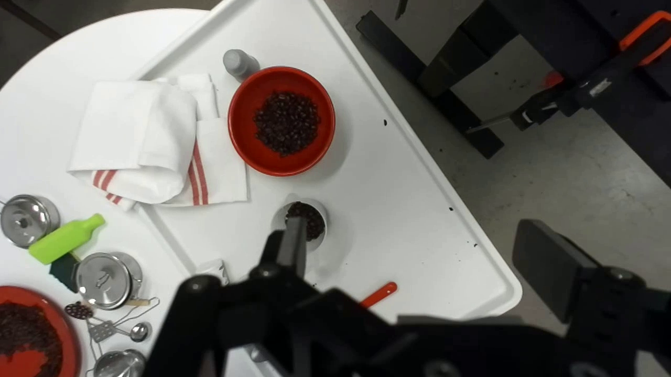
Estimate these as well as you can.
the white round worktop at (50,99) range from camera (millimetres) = 676
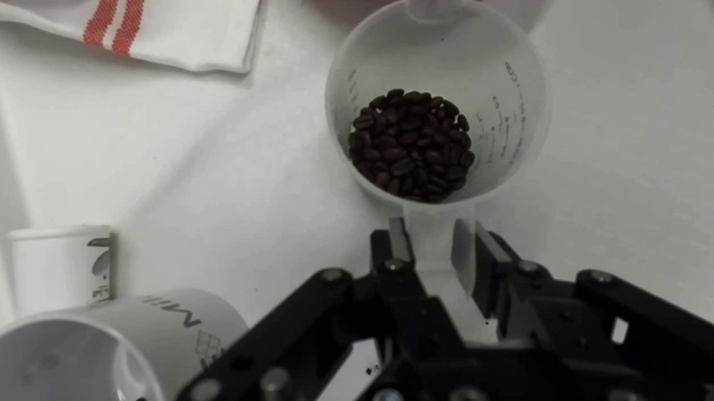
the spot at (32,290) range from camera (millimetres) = 206
